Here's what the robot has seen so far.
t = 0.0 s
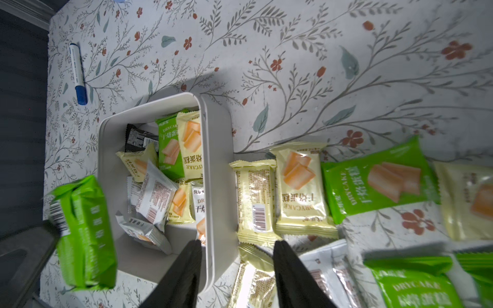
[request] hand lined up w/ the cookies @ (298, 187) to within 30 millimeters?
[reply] no
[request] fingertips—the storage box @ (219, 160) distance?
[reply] 99 millimeters
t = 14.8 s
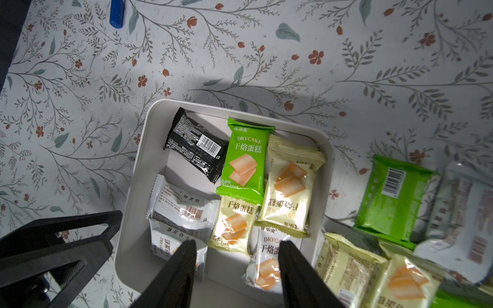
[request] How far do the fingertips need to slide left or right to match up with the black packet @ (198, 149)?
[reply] 51 millimeters to the left
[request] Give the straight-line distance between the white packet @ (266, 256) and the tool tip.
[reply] 107 millimeters
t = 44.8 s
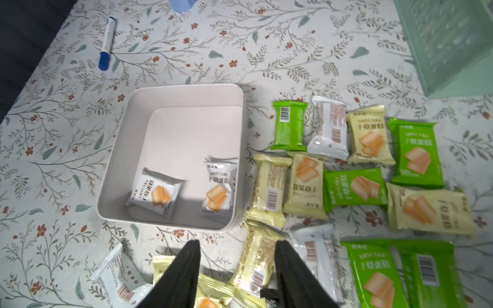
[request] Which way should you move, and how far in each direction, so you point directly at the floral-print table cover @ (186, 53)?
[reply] 113 millimeters to the left, 97 millimeters up
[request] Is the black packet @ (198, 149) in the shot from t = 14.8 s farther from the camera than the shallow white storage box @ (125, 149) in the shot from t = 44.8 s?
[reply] no
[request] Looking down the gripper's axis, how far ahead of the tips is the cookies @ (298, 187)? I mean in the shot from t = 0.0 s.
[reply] 71 millimeters
